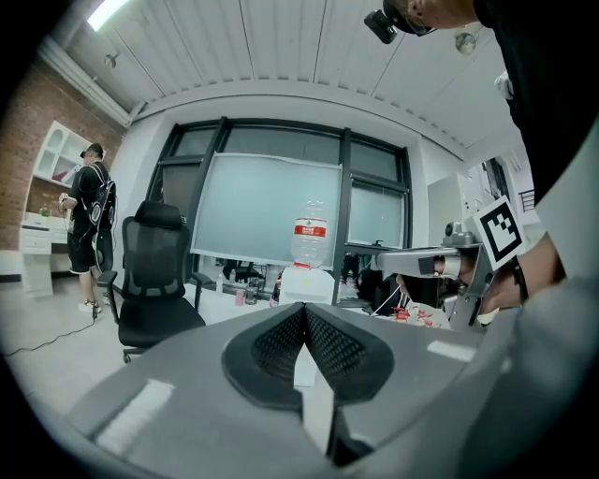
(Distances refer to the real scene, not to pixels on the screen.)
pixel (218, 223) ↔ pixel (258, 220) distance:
0.5 m
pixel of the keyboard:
Not found
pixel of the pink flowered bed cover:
Can't see any pink flowered bed cover
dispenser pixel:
(301, 285)
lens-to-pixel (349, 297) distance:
1.5 m
